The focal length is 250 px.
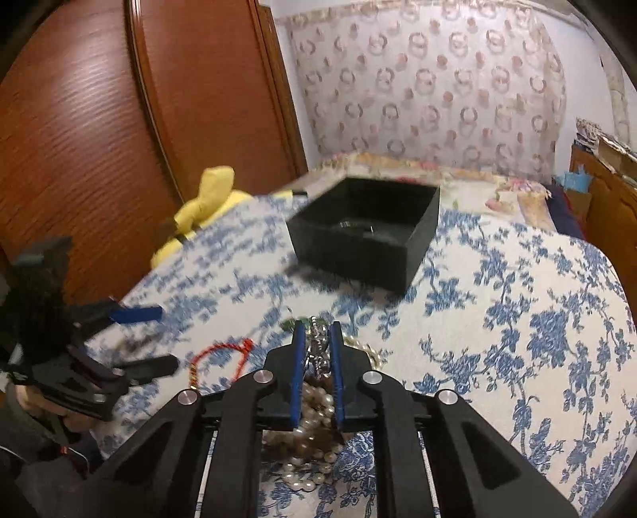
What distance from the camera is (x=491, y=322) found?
0.166 meters

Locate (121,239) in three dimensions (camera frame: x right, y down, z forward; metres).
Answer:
(-0.682, -0.104, 0.650)

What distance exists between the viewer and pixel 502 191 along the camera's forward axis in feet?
2.839

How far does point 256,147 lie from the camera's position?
3.549 ft

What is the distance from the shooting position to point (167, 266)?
0.349m

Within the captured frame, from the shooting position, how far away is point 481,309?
0.586 feet

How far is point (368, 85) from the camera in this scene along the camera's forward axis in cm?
156.4

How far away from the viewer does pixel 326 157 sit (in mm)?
2210

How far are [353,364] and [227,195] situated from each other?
0.717m

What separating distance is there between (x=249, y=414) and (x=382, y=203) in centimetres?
28.9

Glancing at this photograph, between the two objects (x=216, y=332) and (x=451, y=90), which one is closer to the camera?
(x=216, y=332)

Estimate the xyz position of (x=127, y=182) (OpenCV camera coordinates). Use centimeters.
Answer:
(-65.8, -29.9, 62.3)

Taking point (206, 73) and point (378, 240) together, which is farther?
point (206, 73)

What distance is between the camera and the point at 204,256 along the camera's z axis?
34.3 cm

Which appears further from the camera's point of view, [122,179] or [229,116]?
[229,116]

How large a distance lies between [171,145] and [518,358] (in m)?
1.033

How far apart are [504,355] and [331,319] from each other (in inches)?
5.95

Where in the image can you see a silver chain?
(319,355)
